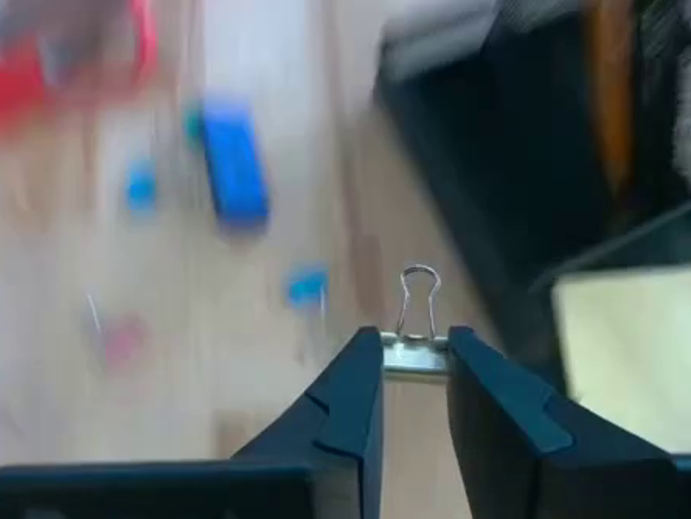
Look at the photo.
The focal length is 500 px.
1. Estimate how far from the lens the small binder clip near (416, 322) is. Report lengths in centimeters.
19.4
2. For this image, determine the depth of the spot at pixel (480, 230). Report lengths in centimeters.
20.0
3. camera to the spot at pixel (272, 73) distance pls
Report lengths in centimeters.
22.2
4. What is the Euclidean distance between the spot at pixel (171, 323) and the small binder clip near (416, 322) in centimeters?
9.3
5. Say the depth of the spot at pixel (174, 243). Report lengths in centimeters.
20.4
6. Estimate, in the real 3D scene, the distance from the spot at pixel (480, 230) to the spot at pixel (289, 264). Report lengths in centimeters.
7.7
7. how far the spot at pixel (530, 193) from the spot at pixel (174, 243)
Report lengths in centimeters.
14.4
